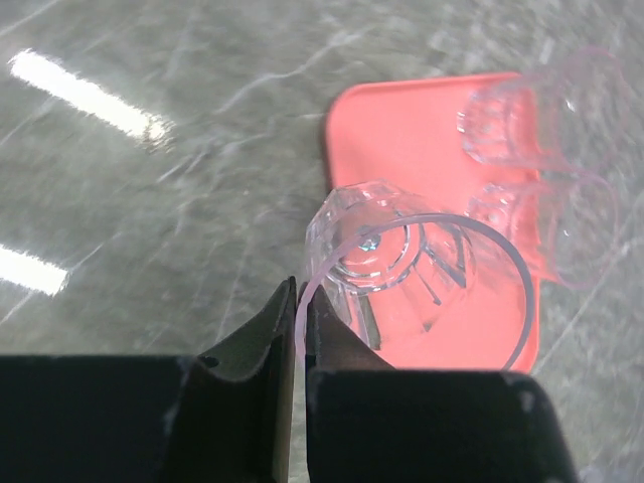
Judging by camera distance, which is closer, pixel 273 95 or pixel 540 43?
pixel 273 95

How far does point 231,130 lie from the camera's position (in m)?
0.251

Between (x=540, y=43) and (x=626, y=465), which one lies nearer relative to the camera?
(x=540, y=43)

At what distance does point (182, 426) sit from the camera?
3.3 centimetres

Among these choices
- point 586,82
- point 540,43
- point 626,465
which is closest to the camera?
point 540,43

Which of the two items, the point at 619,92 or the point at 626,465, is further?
the point at 626,465

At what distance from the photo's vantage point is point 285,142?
268 mm

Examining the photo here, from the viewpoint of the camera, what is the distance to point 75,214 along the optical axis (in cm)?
22.0

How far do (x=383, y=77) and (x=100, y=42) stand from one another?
0.188 metres

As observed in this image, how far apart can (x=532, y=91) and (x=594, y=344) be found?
33.8cm

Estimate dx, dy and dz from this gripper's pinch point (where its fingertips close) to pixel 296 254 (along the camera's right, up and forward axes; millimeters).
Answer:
(-12, 10, 137)

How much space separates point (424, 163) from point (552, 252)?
0.687 feet

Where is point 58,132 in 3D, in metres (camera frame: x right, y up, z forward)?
(-0.141, 0.060, 0.210)

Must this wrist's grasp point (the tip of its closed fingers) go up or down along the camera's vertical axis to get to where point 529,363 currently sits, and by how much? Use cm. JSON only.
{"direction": "down", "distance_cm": 11.2}

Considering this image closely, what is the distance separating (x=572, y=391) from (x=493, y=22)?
0.443 m

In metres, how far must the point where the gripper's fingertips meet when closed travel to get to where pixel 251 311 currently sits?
0.139

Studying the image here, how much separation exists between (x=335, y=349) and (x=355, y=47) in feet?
0.841

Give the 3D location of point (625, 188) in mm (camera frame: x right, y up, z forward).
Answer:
(370, 67, 473)

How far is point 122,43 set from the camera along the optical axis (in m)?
0.216

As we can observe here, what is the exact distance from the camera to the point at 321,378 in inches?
1.33

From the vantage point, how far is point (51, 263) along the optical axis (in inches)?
8.61

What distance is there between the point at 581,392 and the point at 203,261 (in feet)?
1.689

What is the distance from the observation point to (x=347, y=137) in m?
0.286

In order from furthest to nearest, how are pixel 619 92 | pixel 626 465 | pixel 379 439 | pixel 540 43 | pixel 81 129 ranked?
pixel 626 465, pixel 619 92, pixel 540 43, pixel 81 129, pixel 379 439

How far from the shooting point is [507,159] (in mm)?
364

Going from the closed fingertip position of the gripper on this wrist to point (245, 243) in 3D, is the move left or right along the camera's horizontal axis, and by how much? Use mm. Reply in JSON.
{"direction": "left", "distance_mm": 45}

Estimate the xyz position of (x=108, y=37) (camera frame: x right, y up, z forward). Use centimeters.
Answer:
(-11.6, 11.3, 21.3)
